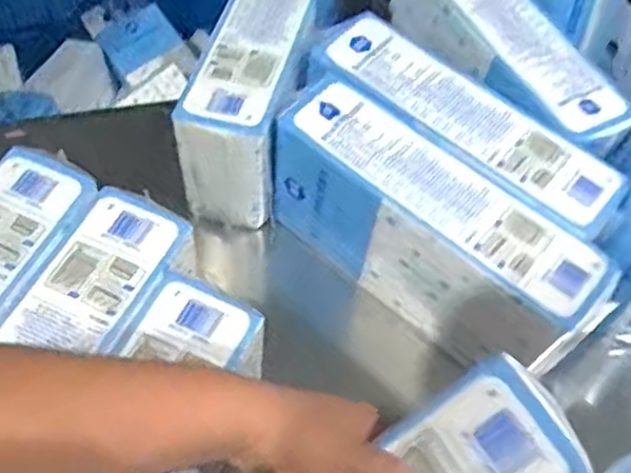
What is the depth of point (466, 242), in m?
0.664
